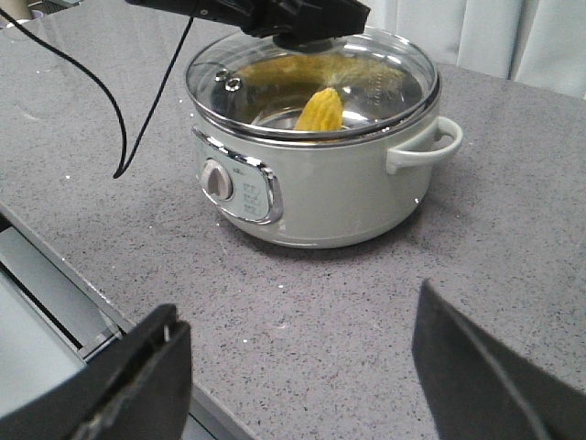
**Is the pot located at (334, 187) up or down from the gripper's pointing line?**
down

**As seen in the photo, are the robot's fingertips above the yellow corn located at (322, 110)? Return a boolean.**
false

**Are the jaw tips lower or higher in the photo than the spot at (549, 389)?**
higher

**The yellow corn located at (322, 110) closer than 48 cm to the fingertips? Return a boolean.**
true

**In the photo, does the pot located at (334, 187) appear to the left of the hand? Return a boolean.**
false

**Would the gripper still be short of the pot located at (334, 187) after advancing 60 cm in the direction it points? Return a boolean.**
false

